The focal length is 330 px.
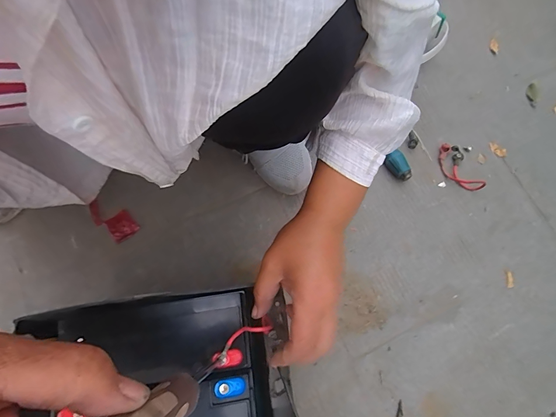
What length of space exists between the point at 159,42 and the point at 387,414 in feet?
1.720

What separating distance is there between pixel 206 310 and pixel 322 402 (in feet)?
0.825

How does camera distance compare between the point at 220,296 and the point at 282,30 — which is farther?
the point at 220,296

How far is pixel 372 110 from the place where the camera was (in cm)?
28.9

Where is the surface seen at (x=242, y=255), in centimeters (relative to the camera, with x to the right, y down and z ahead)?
(-5.8, 7.9, 56.3)

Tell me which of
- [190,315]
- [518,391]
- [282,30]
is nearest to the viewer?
[282,30]

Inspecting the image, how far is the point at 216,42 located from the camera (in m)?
0.163

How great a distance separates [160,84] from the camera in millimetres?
181

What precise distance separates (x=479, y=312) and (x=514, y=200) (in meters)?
0.238

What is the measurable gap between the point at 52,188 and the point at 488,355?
62.7 centimetres

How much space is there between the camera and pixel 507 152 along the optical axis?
0.596 meters

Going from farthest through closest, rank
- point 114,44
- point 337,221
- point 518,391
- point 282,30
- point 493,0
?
point 493,0, point 518,391, point 337,221, point 114,44, point 282,30

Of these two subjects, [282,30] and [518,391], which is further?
[518,391]

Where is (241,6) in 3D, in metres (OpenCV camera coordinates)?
(-0.016, -0.092, 0.153)

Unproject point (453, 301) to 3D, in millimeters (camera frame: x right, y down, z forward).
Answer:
(289, 152, 507)

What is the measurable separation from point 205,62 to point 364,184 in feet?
0.626

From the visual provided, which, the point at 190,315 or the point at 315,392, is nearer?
the point at 190,315

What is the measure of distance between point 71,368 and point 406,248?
500 mm

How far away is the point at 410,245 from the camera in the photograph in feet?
1.768

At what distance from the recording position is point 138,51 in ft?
0.557

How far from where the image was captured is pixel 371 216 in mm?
563

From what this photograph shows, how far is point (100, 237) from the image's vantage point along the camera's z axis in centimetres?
58.8

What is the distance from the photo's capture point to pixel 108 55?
0.612 ft
